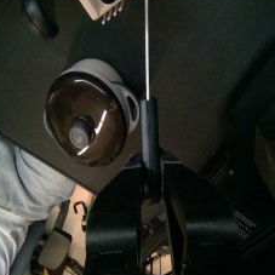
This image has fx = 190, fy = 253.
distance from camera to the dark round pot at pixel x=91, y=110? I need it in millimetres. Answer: 244 millimeters
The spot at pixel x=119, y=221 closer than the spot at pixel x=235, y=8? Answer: Yes
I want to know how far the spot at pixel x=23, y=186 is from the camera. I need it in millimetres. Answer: 641 millimeters
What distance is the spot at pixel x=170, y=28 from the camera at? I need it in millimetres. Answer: 247 millimeters
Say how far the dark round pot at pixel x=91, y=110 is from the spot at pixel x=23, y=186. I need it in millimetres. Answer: 535 millimeters
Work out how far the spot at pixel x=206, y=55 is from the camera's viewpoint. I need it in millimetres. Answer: 255 millimeters
